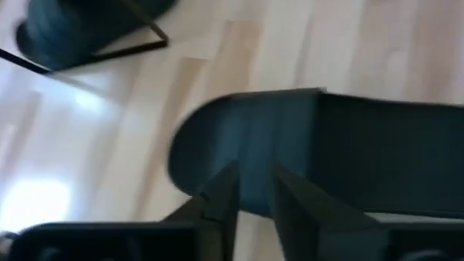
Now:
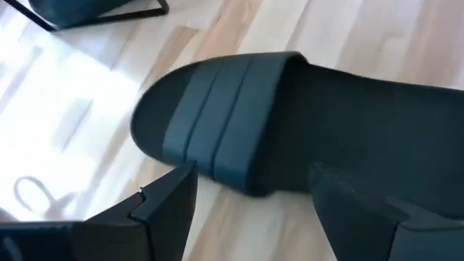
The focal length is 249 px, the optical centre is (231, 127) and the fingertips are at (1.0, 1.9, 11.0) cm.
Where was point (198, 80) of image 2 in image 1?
[234, 116]
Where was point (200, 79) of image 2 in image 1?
[236, 115]
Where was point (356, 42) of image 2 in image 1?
[361, 62]
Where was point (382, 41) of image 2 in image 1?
[384, 58]
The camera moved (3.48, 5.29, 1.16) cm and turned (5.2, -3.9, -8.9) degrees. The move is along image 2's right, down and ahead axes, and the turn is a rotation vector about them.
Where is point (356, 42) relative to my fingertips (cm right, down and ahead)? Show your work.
Match in image 1: (361, 62)
Lens distortion: small
Corrected for the turn = (361, 62) rotated by (-5.2, 3.9, 8.9) degrees = (388, 106)
Shift in y = 106 - 42 = 64 px
Pixels from centre = 106 - 127 = -21 px
Depth = (focal length × move down - pixels from centre × move ahead) / shift = (249 × 5.29 - (-21) × 1.16) / 64 = (1317.21 - (-24.36)) / 64 = 1341.57 / 64 = 21.0 cm
Right of the camera = (x - centre x) × depth / focal length = (356 - 231) × 21.0 / 249 = 10.5 cm
Down from the camera = (y - centre y) × depth / focal length = (42 - 127) × 21.0 / 249 = -7.2 cm
Offset = (right, down, depth) - fingertips = (10.5, -7.2, 21.0) - (1.0, 1.9, 11.0) = (9.5, -9.1, 10.0) cm
Is that point where the fingertips would close? no
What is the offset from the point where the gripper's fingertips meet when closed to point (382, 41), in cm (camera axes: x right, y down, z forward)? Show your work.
Match in image 1: (384, 58)
Lens distortion: small
Corrected for the turn = (384, 58) rotated by (-5.2, 3.9, 8.9) degrees = (413, 105)
Shift in y = 105 - 41 = 64 px
Pixels from centre = 105 - 127 = -22 px
Depth = (focal length × move down - pixels from centre × move ahead) / shift = (249 × 5.29 - (-22) × 1.16) / 64 = (1317.21 - (-25.52)) / 64 = 1342.73 / 64 = 21.0 cm
Right of the camera ≈ 12.9 cm
Down from the camera ≈ -7.4 cm
Offset = (right, down, depth) - fingertips = (12.9, -7.4, 21.0) - (1.0, 1.9, 11.0) = (11.9, -9.3, 10.0) cm
Is that point where the fingertips would close? no
